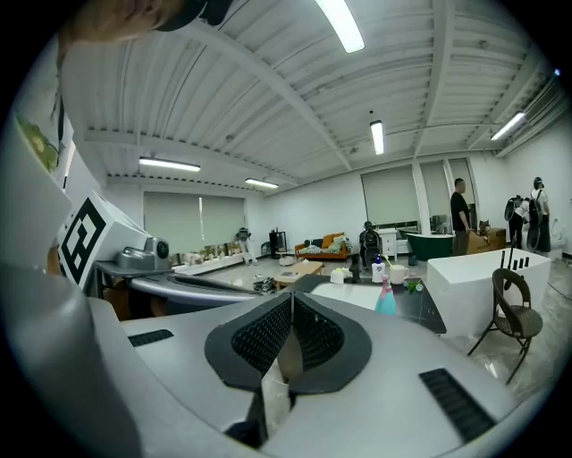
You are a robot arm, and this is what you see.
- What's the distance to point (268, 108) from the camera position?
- 1.54 m
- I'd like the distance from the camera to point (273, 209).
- 5.24 m
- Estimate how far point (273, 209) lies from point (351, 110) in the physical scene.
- 4.15 m
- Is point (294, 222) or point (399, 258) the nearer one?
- Point (399, 258)
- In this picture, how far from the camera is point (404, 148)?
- 2.56 m
